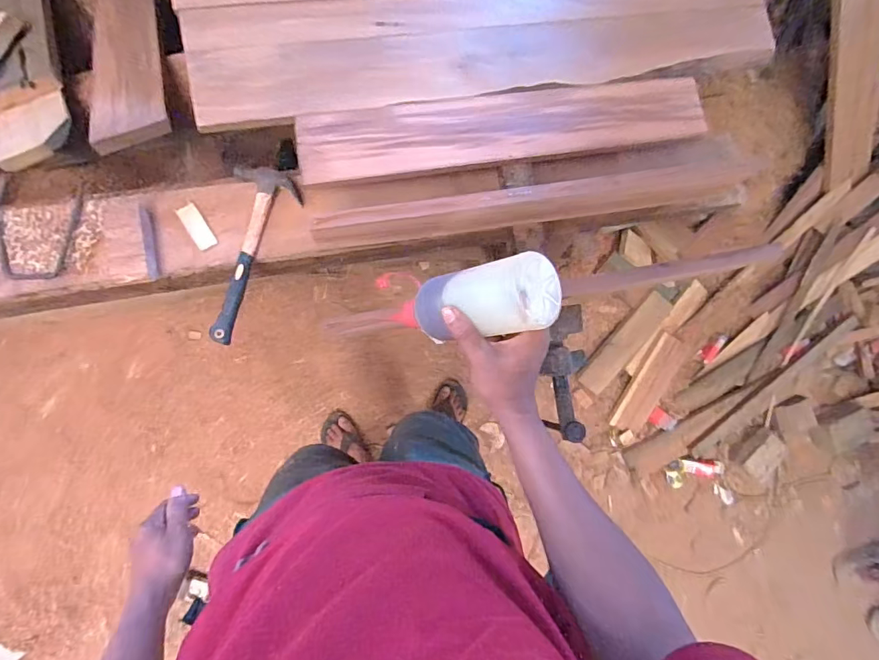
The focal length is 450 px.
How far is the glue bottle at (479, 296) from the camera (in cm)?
45.9
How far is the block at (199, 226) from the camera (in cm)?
67.9
